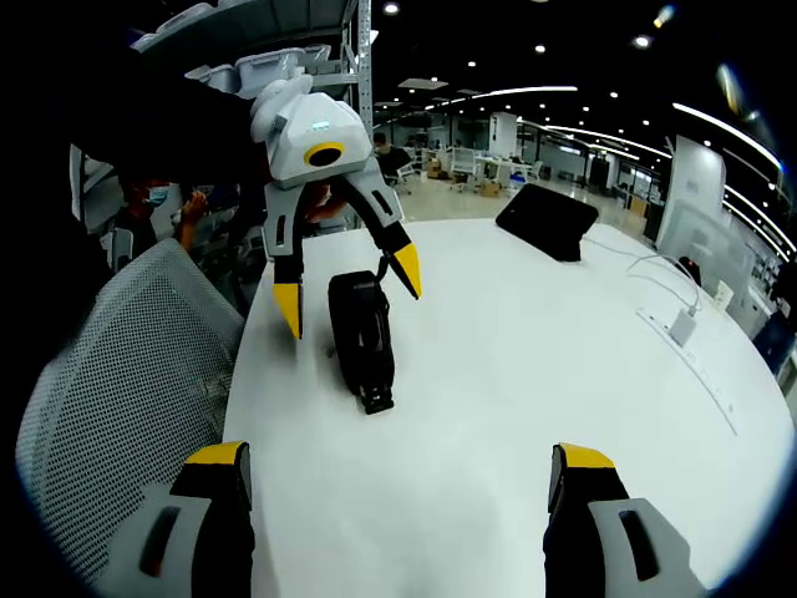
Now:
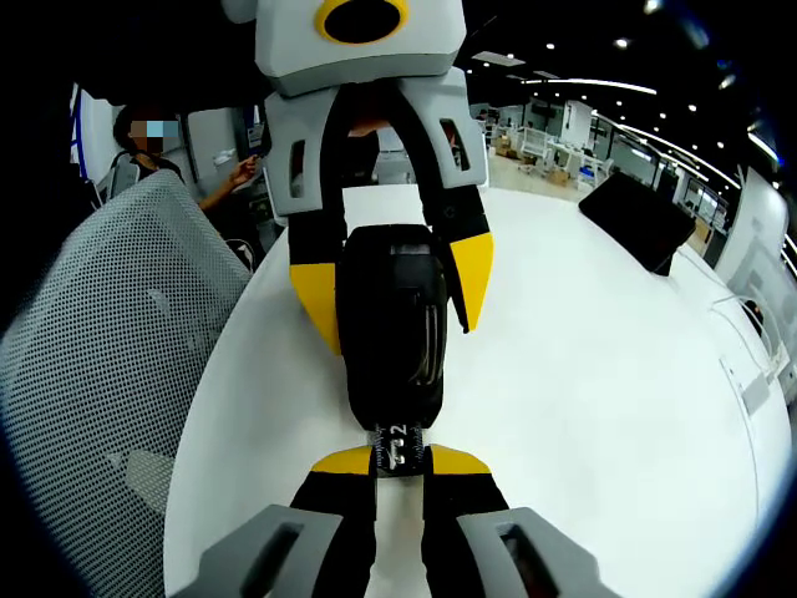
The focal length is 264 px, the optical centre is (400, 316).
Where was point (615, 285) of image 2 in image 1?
[524, 278]
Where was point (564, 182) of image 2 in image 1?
[496, 193]
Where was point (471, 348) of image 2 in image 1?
[412, 336]
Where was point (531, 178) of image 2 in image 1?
[463, 196]
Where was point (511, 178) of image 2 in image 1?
[444, 199]
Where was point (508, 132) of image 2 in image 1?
[437, 154]
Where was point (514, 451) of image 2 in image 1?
[451, 389]
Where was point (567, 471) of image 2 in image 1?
[491, 397]
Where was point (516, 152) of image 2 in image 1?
[447, 173]
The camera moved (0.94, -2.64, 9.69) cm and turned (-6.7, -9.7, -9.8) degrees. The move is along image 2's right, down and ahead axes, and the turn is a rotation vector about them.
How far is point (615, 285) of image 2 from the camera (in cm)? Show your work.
Same point in image 1: (524, 278)
Lens distortion: too large to triangulate
Depth ≈ 23.5 cm
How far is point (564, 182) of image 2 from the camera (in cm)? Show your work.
Same point in image 1: (496, 193)
Lens distortion: too large to triangulate
Depth ≈ 288.3 cm
